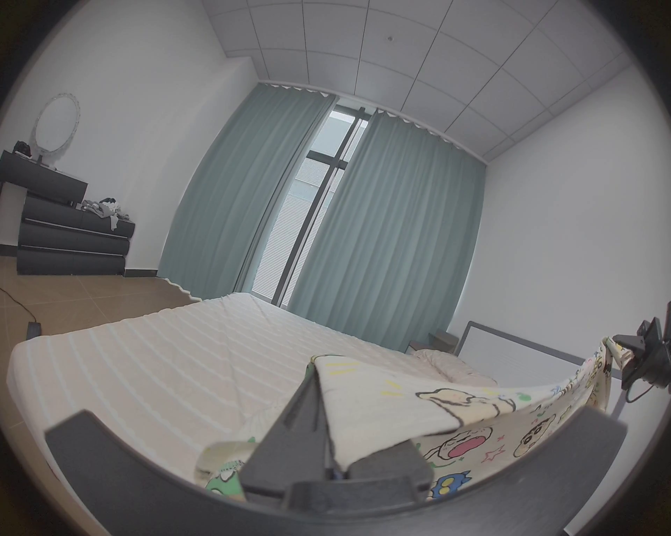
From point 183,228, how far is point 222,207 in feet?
1.79

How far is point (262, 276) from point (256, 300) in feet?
1.78

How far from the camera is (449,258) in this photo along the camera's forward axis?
174.7 cm

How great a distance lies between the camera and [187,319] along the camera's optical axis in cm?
62.9

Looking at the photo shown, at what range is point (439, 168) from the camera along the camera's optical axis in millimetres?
1763

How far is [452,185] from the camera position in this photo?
1761 millimetres

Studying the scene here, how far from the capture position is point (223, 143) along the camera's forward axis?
168.1 cm

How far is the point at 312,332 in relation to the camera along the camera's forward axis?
1145 mm

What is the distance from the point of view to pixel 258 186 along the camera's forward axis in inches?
66.23

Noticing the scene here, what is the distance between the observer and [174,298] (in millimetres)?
1442

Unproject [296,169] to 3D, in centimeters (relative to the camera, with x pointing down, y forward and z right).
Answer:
(-101.3, 169.8, -39.2)

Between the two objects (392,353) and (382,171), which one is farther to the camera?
(382,171)

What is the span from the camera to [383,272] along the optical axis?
5.589ft

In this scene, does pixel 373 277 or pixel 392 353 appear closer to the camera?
pixel 392 353

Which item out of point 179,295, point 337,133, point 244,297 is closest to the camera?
point 244,297

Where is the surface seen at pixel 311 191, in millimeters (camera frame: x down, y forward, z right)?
(-809, 1824, -246)

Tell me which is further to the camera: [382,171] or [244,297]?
[382,171]

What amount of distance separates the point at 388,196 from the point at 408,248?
573 millimetres

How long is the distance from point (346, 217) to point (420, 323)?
4.325ft

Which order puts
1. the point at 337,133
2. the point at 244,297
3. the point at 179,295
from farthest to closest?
the point at 337,133, the point at 179,295, the point at 244,297

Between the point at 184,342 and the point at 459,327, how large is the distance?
6.935 feet

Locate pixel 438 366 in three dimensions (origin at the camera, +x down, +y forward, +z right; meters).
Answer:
(0.723, 1.120, 0.759)

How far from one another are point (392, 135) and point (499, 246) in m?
1.67
